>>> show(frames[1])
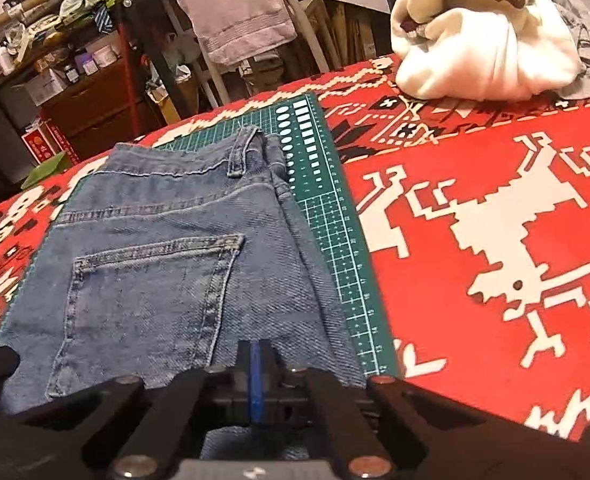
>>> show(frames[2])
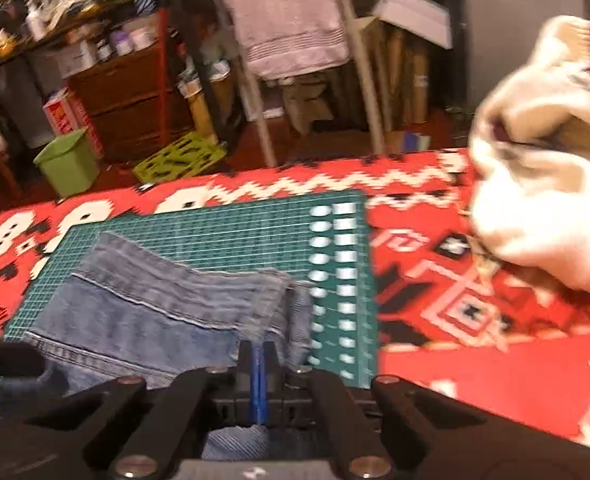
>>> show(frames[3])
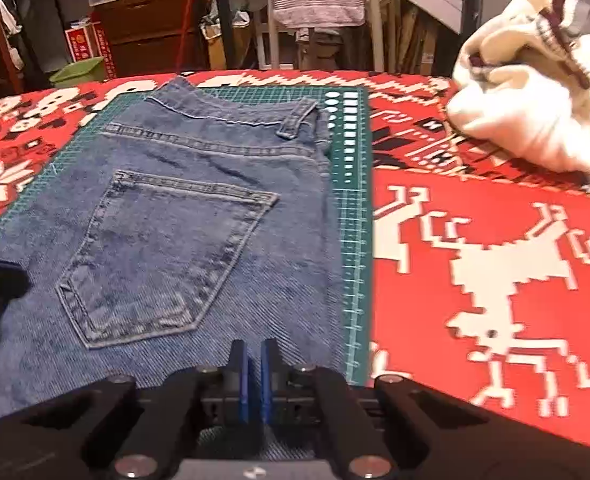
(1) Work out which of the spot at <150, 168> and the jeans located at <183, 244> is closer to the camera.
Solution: the jeans located at <183, 244>
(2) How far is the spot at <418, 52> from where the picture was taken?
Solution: 1396 mm
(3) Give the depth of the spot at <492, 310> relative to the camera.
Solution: 194 mm
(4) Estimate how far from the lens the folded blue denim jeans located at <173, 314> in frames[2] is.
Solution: 219 mm
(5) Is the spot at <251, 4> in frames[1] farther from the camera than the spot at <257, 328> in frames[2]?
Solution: yes
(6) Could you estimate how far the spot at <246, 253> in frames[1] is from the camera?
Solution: 206 mm
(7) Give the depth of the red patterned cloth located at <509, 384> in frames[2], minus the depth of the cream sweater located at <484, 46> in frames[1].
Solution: -67 mm
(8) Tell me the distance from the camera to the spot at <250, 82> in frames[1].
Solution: 1540 mm
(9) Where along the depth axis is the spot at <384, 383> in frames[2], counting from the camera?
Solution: 89 mm
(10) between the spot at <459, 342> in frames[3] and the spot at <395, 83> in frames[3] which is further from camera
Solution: the spot at <395, 83> in frames[3]
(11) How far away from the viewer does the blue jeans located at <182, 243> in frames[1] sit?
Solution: 220 mm
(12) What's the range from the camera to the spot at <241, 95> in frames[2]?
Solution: 1709 mm
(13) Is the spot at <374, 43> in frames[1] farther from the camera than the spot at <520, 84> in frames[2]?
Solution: yes
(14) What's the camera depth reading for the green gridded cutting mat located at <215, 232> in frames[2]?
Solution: 318 mm
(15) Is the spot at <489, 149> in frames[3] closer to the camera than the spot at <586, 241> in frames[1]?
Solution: no
